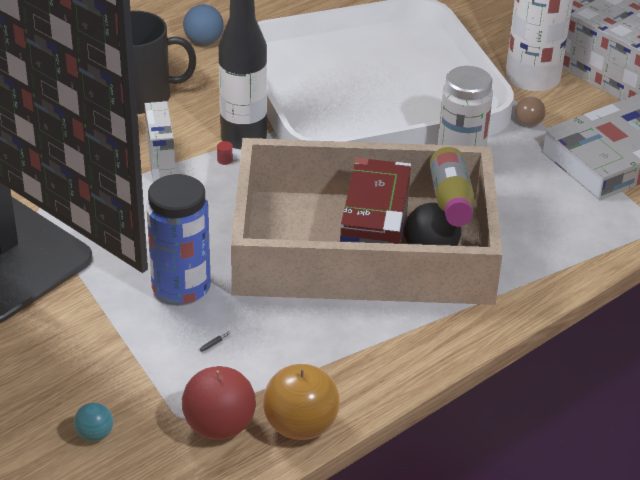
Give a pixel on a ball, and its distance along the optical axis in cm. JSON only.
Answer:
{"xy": [530, 111], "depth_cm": 191.2}

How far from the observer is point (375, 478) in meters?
2.686

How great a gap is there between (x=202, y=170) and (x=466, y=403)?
3.764 feet

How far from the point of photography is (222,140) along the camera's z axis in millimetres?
1897

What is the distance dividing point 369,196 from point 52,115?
0.400 metres

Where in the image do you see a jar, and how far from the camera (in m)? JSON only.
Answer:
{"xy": [178, 238], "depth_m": 1.592}

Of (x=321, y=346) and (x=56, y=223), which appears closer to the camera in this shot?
(x=321, y=346)

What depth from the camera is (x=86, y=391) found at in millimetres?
1555

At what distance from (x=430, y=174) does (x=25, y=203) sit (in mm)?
494

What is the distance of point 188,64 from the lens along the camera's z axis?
2034mm

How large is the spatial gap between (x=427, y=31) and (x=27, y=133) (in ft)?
2.538

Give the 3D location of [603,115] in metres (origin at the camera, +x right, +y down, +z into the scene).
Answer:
(0.366, -0.161, 1.901)

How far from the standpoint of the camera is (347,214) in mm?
1659

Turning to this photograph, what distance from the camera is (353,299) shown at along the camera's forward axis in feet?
5.492

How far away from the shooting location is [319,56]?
2.051 m

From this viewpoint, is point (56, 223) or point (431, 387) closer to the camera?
point (431, 387)

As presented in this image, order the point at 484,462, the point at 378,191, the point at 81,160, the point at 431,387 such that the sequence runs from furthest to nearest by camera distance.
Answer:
the point at 484,462 > the point at 378,191 > the point at 431,387 > the point at 81,160

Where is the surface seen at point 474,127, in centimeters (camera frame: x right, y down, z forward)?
(19.0, -13.8, 180.7)

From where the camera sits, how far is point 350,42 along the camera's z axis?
2080mm
